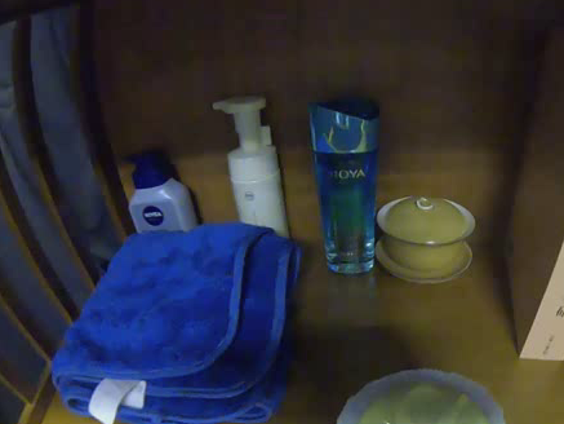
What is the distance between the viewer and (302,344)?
31.9 cm

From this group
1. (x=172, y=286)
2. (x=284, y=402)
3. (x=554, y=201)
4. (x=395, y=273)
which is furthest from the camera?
(x=395, y=273)

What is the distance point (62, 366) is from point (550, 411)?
36.6cm

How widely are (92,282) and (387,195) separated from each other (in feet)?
1.013

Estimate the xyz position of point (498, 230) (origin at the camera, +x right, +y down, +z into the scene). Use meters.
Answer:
(0.215, 0.014, 0.386)

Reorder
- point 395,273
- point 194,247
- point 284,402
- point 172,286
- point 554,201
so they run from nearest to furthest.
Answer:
point 554,201
point 284,402
point 172,286
point 194,247
point 395,273

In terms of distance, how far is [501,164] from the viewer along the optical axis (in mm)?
353

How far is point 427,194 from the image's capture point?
388mm

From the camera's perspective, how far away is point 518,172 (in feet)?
1.156

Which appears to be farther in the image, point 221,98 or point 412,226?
point 221,98

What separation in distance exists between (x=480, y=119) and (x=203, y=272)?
267 millimetres

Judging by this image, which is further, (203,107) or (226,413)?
(203,107)

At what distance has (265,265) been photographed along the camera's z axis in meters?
0.299

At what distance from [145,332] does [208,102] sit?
9.30 inches

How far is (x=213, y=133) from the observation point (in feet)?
1.325

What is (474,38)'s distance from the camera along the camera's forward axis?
0.991 ft

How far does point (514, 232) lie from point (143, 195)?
35.5 cm

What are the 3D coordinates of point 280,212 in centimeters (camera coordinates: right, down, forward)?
(-0.1, 0.1, 40.5)

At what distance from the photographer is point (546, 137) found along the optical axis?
265 millimetres

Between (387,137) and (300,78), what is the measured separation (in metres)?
0.100

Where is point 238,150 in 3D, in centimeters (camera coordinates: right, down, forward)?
(-4.1, -6.4, 37.8)

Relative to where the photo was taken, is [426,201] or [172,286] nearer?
[172,286]

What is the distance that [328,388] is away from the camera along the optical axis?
27.5 cm
